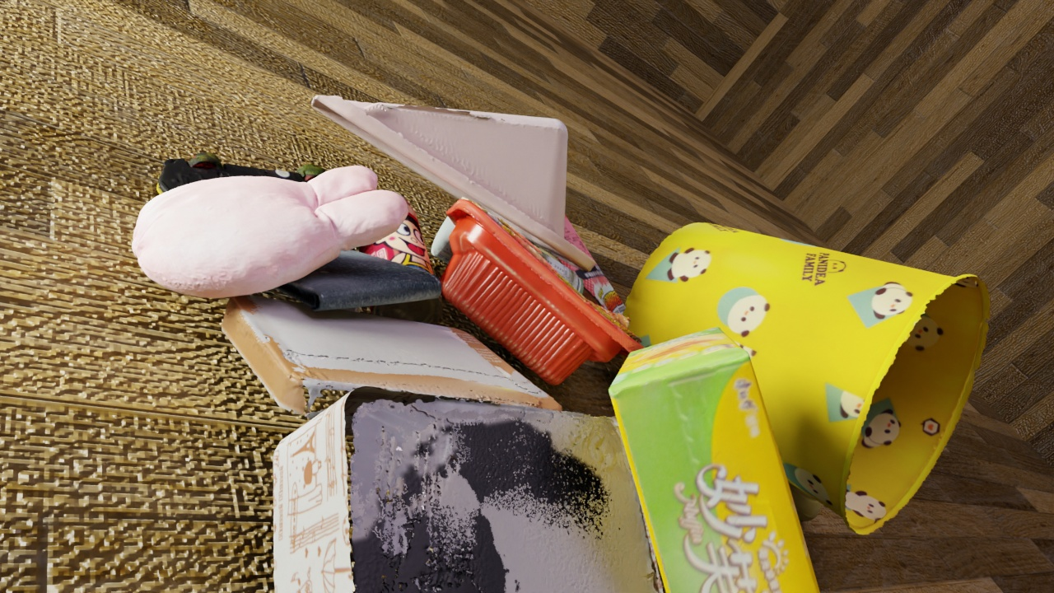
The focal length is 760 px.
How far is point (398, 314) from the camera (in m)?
0.48
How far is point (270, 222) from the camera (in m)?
0.44
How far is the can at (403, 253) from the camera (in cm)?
60.9
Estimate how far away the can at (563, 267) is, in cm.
73.4
